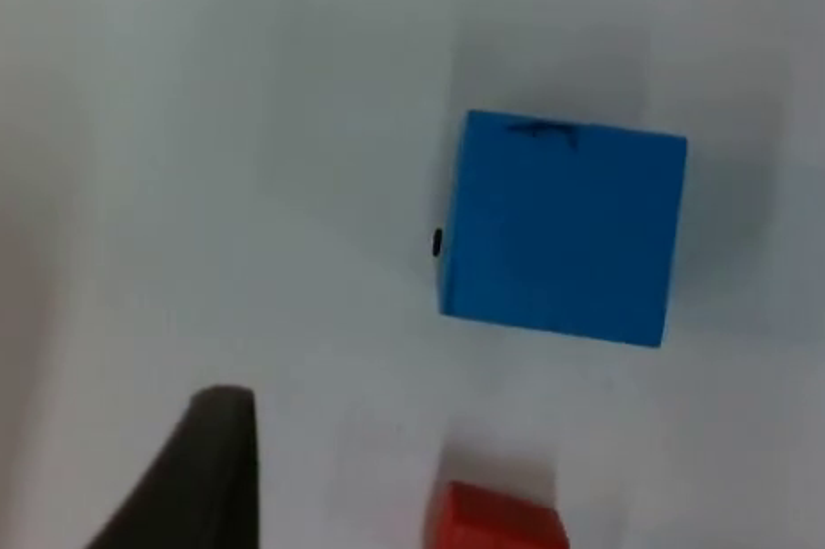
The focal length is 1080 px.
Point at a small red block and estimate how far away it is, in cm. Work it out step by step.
Position in the image: (501, 535)
Endpoints: (432, 523), (560, 523)
Span in the image = 560 - 432 = 128 px
Actual span ≈ 3.3 cm
Distance from the camera = focal length * actual span / span in the image = 1080 * 3.3 / 128 = 27.8 cm
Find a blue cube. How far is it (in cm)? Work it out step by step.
Position in the image: (563, 227)
Endpoints: (448, 212), (674, 243)
Span in the image = sqrt((674 - 448)^2 + (243 - 212)^2) = 228 px
Actual span ≈ 5.1 cm
Distance from the camera = focal length * actual span / span in the image = 1080 * 5.1 / 228 = 24.2 cm
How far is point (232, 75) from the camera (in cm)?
31.1
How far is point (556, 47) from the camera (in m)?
0.300
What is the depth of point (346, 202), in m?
0.305
